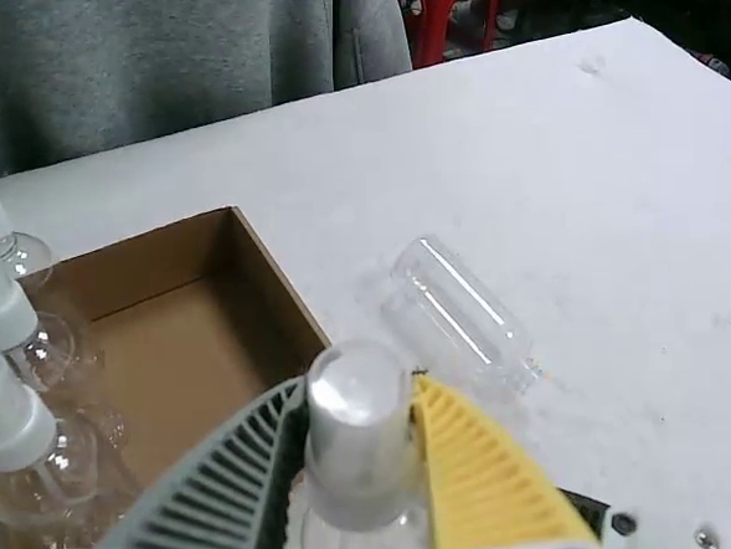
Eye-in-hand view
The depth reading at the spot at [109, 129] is four hundred sixty-seven millimetres.
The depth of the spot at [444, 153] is four hundred thirty-six millimetres.
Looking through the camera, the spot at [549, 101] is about four hundred seventy-seven millimetres away.
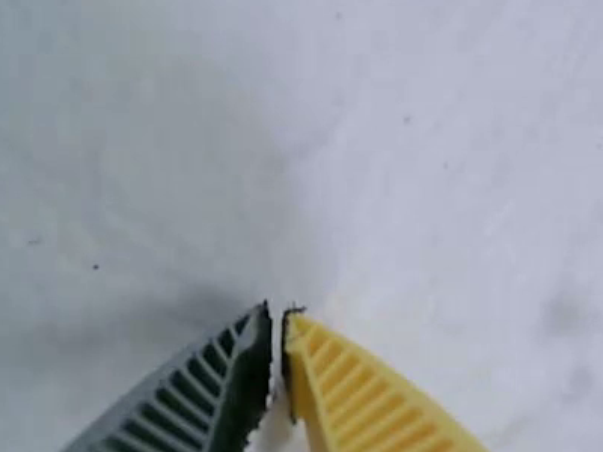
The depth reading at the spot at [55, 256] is one hundred thirty-three millimetres.
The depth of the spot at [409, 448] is ninety-six millimetres.
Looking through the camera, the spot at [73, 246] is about one hundred thirty-three millimetres away.
